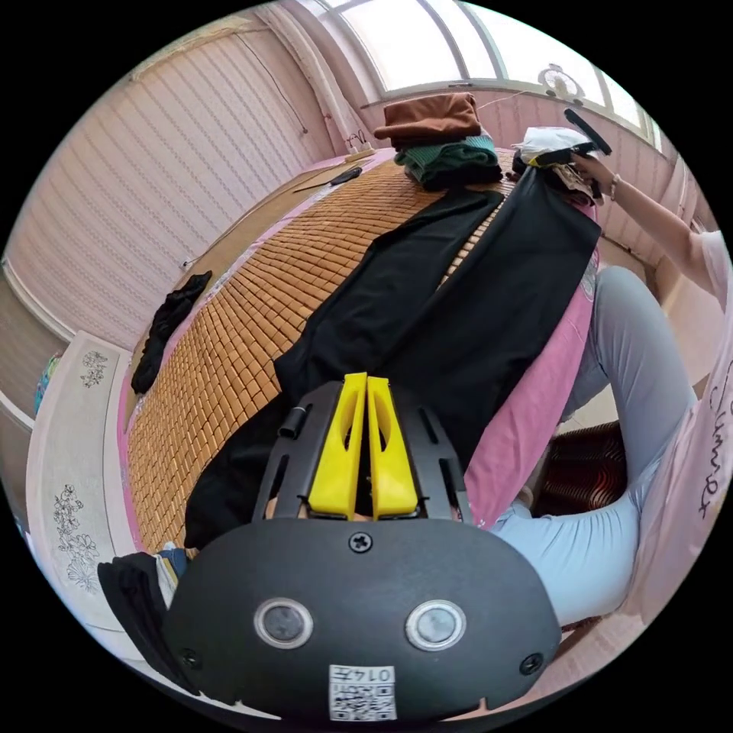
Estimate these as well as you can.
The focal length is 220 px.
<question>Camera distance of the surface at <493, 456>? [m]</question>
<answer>It's about 0.258 m away.</answer>
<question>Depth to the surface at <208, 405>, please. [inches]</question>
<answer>19.7 in or so.</answer>
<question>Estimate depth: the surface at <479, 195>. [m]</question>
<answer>Maybe 0.469 m.</answer>
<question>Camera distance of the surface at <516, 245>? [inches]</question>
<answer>14.1 in, roughly.</answer>
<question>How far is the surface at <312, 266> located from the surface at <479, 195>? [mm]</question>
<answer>Estimated: 572 mm.</answer>
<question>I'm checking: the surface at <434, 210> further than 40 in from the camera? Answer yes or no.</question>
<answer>no</answer>
